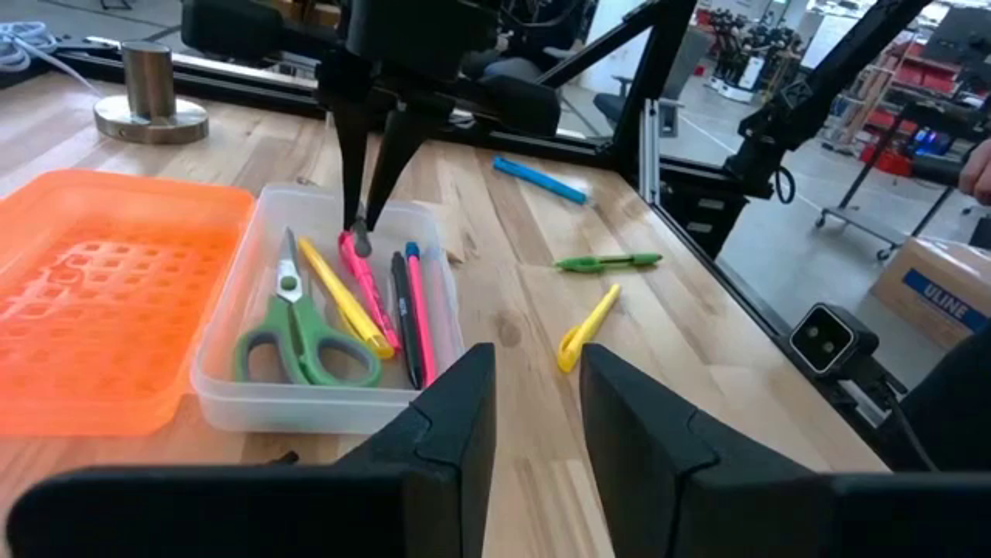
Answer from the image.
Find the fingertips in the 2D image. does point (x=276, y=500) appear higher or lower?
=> Lower
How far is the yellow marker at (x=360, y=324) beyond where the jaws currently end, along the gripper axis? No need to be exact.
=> About 19 cm
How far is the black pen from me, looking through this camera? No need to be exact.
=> About 37 cm
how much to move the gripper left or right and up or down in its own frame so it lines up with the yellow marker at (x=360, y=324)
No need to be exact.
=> Left: 10 cm and down: 7 cm
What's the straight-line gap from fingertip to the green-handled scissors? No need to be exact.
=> About 23 cm
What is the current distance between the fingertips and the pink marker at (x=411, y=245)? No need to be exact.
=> About 32 cm
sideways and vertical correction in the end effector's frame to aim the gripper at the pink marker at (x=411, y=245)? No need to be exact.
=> Left: 8 cm and down: 6 cm
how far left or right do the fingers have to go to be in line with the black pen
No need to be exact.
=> Left: 8 cm
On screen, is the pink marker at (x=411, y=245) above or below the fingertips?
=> Above
